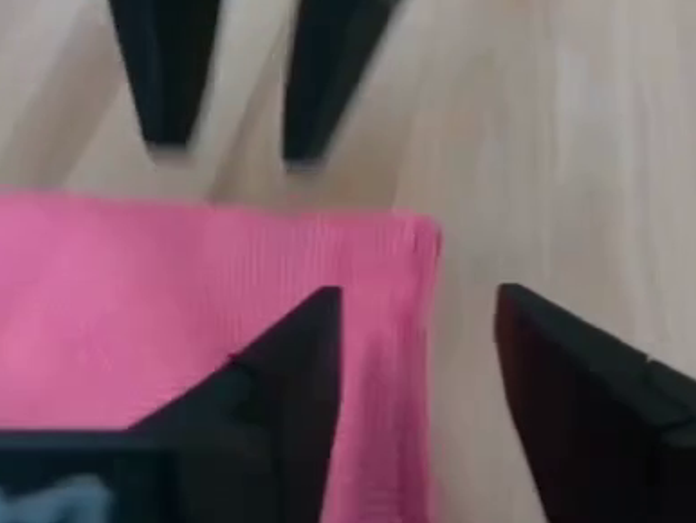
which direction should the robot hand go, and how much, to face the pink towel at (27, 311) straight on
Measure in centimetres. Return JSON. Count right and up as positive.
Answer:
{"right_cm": -9.3, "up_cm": -1.8}
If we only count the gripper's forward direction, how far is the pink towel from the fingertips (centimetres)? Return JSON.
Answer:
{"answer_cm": 2.9}
